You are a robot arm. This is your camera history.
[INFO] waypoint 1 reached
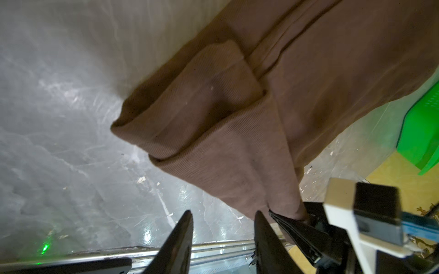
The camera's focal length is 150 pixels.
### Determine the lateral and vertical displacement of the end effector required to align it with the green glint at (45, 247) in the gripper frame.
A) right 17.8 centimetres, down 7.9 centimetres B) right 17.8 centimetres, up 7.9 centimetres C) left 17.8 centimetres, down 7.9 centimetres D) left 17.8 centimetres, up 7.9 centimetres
C

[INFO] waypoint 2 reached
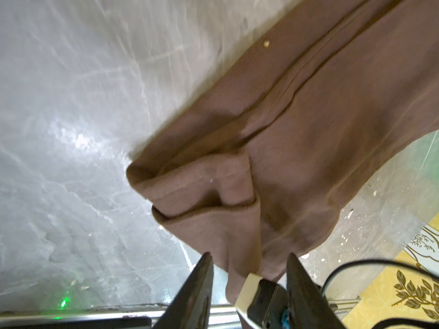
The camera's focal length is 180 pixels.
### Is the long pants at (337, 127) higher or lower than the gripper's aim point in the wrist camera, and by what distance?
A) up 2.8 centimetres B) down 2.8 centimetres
A

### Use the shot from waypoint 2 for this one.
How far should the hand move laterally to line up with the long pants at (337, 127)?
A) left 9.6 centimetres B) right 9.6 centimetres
B

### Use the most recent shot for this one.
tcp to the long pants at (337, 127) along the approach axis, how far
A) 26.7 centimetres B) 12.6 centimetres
B

